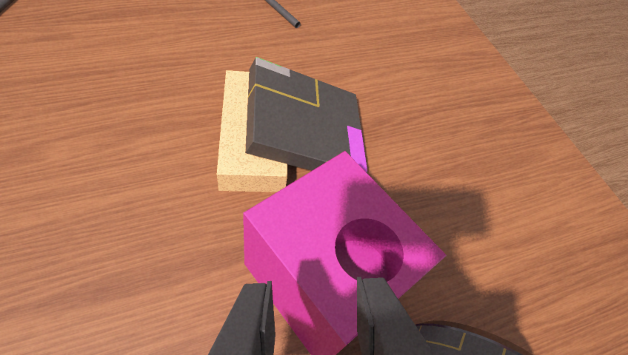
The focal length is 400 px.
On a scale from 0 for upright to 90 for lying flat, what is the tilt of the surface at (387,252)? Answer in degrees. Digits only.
0
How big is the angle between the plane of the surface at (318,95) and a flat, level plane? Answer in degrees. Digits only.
21
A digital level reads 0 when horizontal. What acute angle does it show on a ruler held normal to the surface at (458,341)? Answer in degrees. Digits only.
53
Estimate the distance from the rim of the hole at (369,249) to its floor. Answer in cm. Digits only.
2.3
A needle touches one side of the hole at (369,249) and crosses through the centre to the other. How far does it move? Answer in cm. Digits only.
2.8
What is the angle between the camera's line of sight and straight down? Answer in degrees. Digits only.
33
